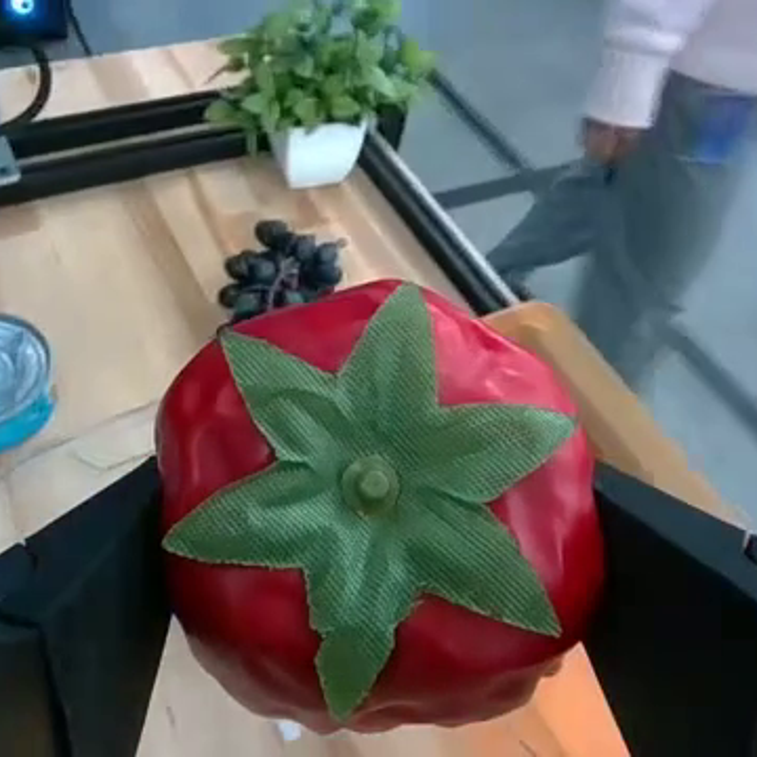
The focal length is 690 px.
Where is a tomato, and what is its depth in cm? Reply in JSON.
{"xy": [369, 524], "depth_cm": 7.7}
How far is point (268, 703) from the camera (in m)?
0.081
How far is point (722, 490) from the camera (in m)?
1.474
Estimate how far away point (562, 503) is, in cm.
8.0
